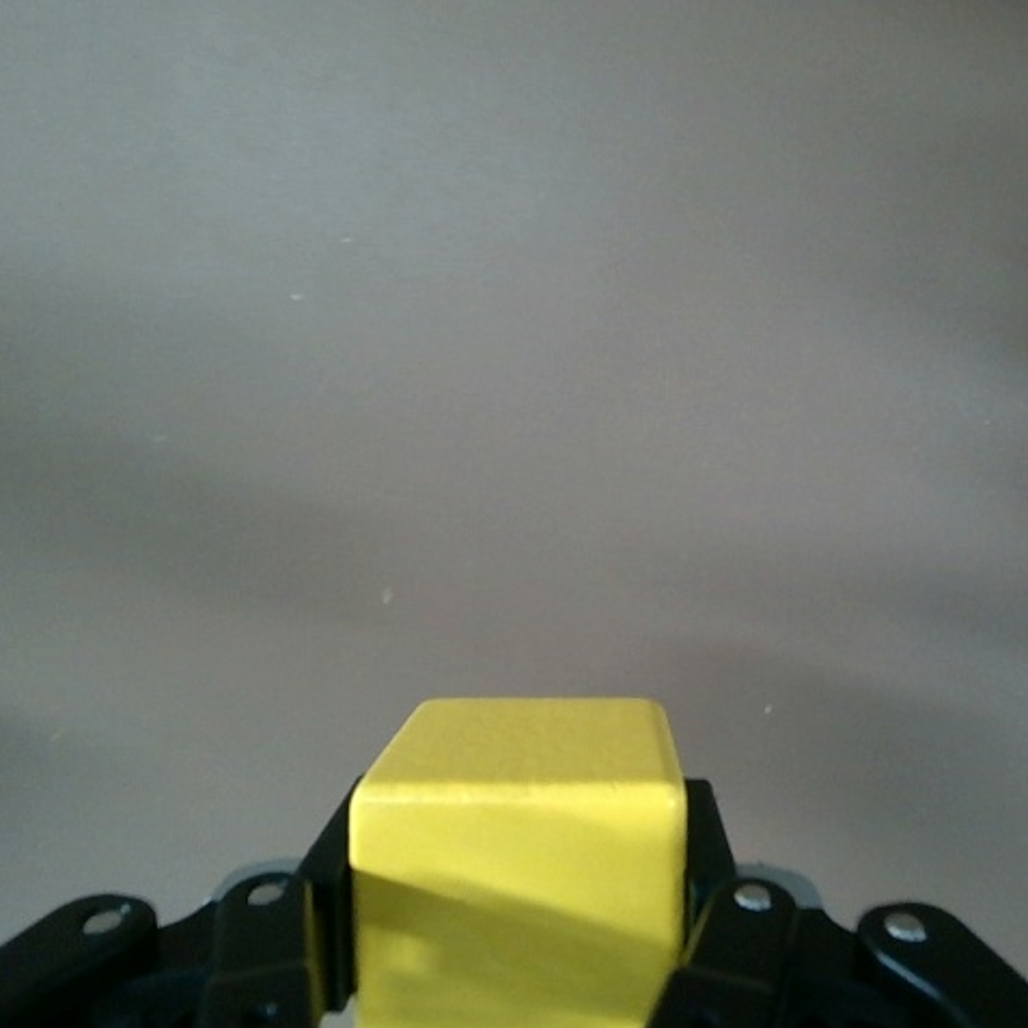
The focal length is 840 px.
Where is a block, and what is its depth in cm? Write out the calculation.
Position in the image: (518, 824)
Edges: (354, 866), (684, 866)
Apparent size = 684 − 354 = 330 px
Physical size ≈ 5.1 cm
Distance from the camera = focal length × physical size ÷ apparent size = 840 × 5.1 ÷ 330 = 13.0 cm
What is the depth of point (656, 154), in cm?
35.1
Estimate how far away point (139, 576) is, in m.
0.403
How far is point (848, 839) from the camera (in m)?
0.411
